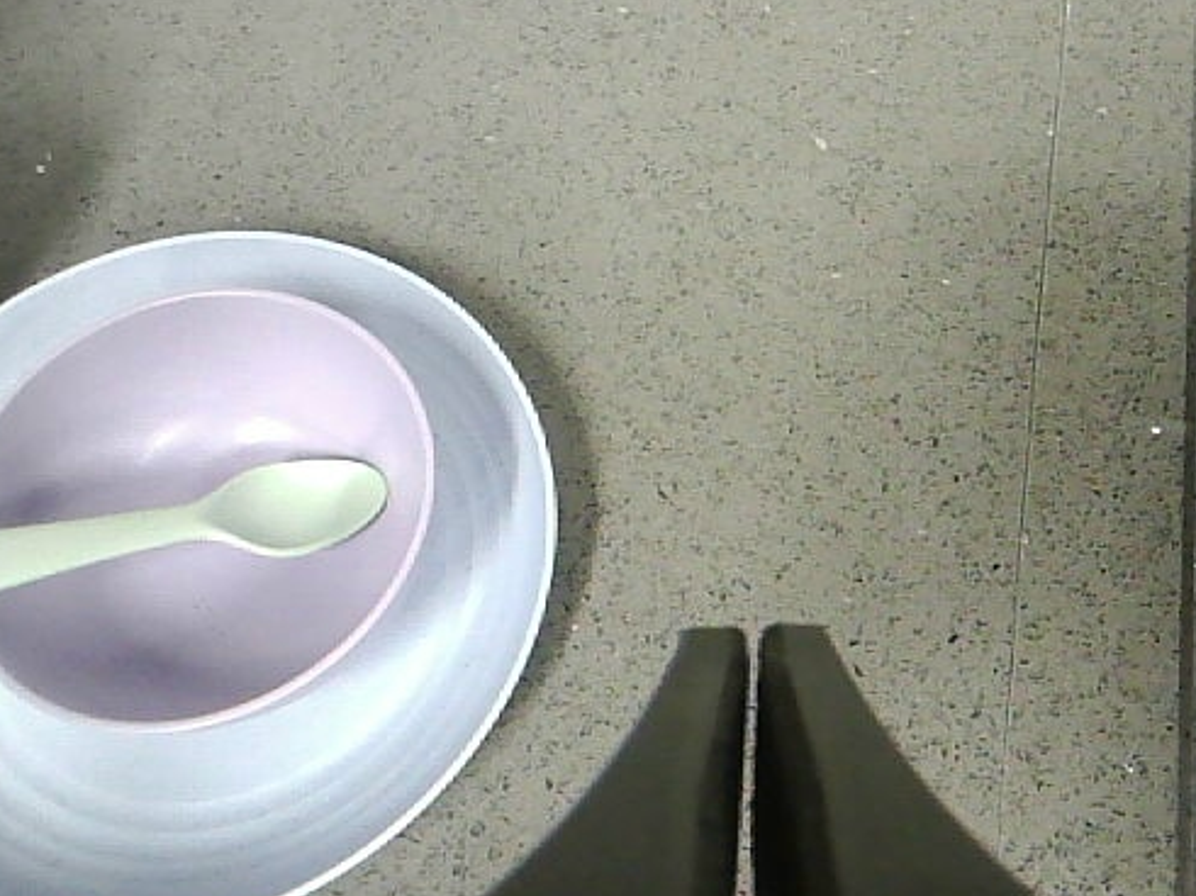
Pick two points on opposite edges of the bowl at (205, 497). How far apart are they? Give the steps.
Real size ≈ 13.2 cm
Opposite edges: (205, 293), (205, 724)
Size in pixels = 724 - 293 = 431 px
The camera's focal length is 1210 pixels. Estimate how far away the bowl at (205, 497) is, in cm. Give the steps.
Distance = focal length × real size / size in pixels = 1210 × 13.2 / 431 = 37.1 cm
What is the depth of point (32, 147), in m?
0.462
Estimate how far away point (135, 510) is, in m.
0.386
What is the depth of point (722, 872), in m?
0.075
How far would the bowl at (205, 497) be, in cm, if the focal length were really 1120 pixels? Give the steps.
Distance = focal length × real size / size in pixels = 1120 × 13.2 / 431 = 34.3 cm
